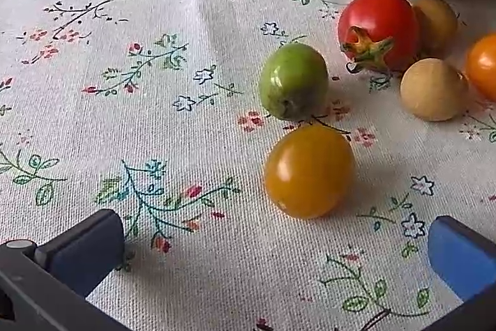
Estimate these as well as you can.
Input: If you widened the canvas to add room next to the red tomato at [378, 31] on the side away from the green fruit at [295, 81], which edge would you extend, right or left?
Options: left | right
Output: right
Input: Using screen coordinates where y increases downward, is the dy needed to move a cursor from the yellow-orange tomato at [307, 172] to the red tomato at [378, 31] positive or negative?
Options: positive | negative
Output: negative
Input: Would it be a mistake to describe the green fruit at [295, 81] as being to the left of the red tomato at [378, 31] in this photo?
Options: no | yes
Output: no
